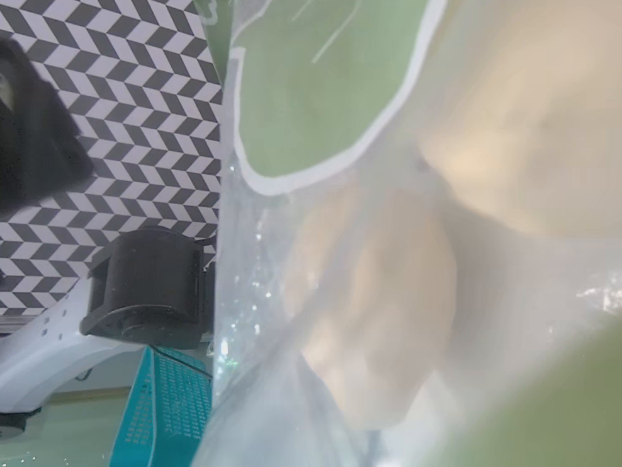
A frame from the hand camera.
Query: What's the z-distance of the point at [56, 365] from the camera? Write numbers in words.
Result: Forty-two centimetres.
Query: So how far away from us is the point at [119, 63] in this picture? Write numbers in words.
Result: Fifty-seven centimetres.
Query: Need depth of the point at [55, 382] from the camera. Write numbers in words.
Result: Forty-four centimetres.
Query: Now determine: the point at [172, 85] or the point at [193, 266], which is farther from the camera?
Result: The point at [172, 85].
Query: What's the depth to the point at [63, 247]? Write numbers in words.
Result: Sixty-seven centimetres.
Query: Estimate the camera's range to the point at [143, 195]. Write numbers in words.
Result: Sixty-six centimetres.
